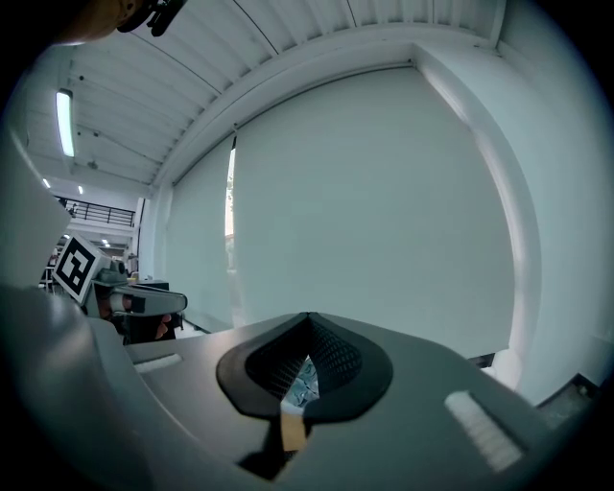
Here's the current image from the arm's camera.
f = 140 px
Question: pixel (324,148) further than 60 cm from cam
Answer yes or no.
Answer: yes

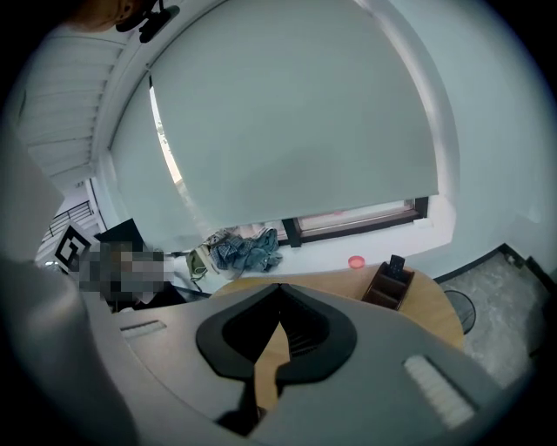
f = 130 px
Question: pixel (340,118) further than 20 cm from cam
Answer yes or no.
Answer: yes

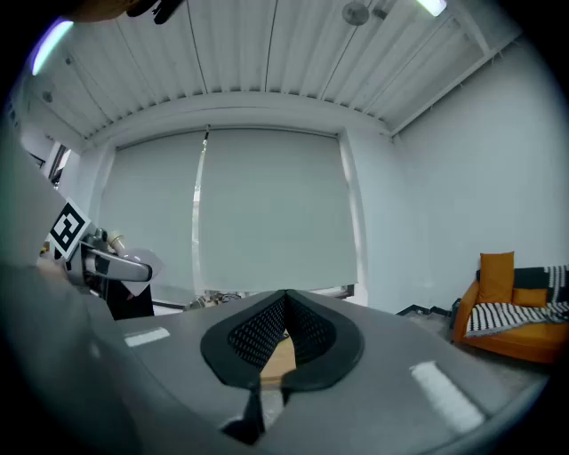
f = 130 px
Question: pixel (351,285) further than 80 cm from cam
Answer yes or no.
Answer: yes

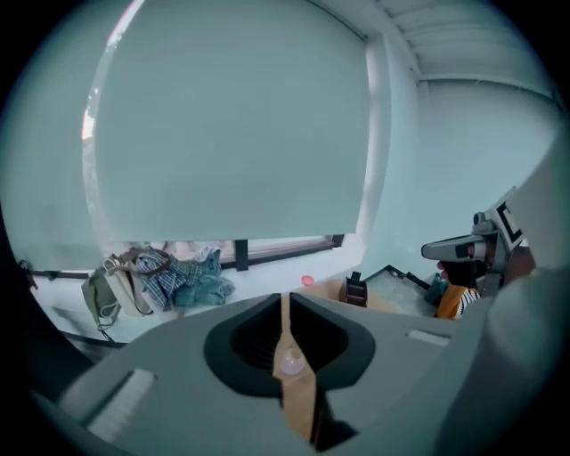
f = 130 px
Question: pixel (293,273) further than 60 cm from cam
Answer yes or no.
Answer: yes

